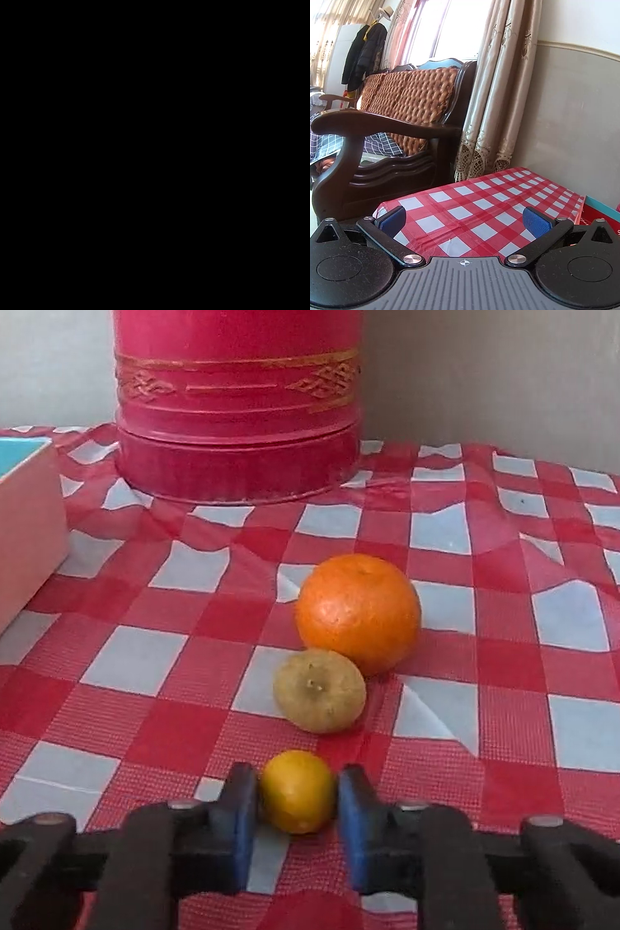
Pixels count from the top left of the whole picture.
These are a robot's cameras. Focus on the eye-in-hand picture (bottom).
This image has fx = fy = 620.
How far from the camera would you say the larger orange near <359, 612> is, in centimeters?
It's roughly 18.6 cm from the lens.
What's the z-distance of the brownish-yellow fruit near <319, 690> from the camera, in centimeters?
It's roughly 17.1 cm from the lens.
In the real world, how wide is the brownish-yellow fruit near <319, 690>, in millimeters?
Just about 27 mm.
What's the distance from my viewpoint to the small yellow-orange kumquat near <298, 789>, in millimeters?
Approximately 146 mm.
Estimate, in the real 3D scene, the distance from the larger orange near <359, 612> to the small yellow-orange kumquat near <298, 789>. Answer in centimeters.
Close to 6.2 cm.
